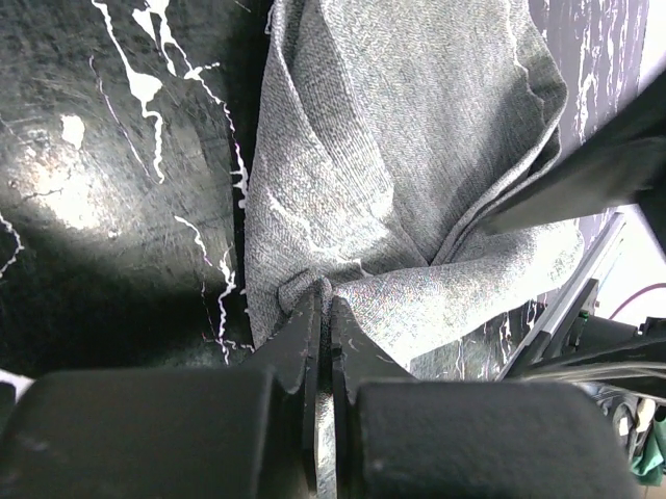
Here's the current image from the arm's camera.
Q: How far back from the lens is point (233, 183)? Use centimeters. Digits only.
A: 12.8
Q: In this picture, how far from the camera is point (210, 69)? Use centimeters. Digits only.
A: 11.6
Q: Point (458, 287) — depth? Use centimeters. Digits only.
A: 18.3
